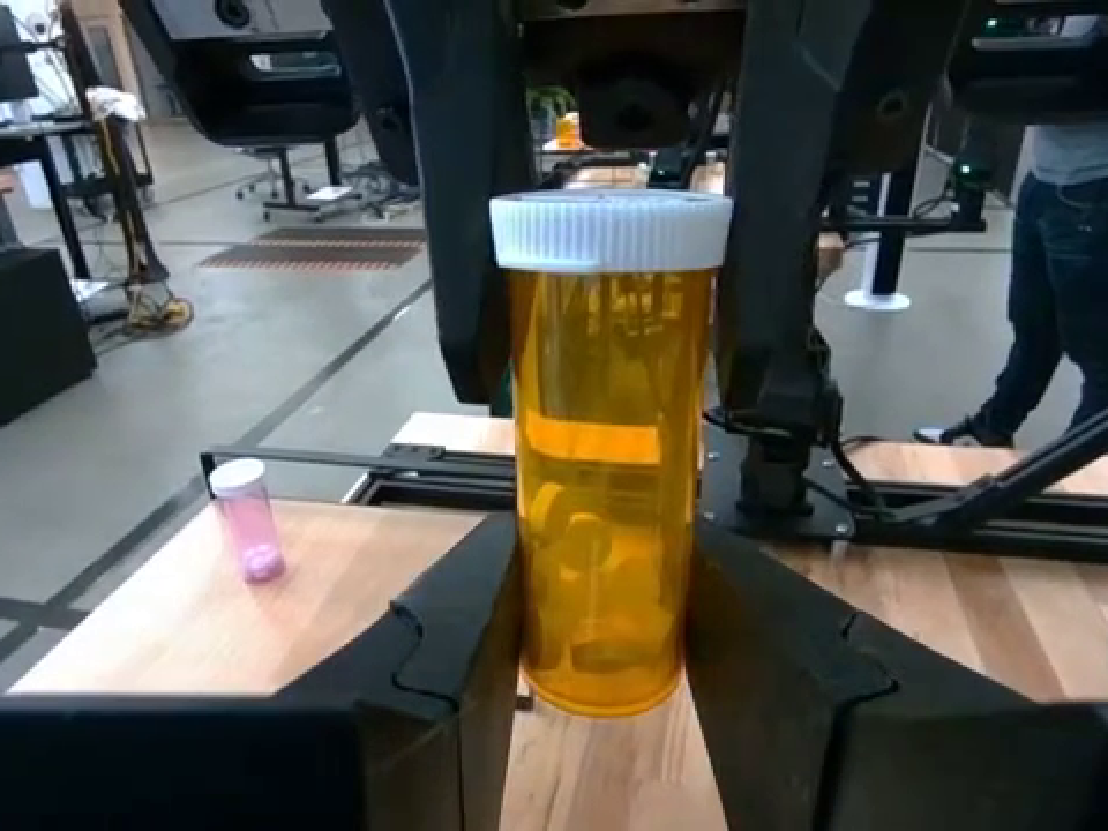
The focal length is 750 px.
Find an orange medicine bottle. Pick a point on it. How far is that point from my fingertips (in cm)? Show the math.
Where the fingertips would meet: pixel (611, 552), depth ≈ 11.0 cm
Orange medicine bottle: pixel (608, 462), depth ≈ 8.5 cm
Ahead = object depth - fingertip depth = 8.5 - 11.0 = -2.5 cm
Right of the fingertips ≈ -0.3 cm
Down from the fingertips ≈ -1.4 cm
Total distance = √(ahead² + right² + down²) = √((-2.5)² + (-0.3)² + (-1.4)²) = 2.9 cm
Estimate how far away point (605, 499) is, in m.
0.087
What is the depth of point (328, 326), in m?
3.595
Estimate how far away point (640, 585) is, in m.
0.090
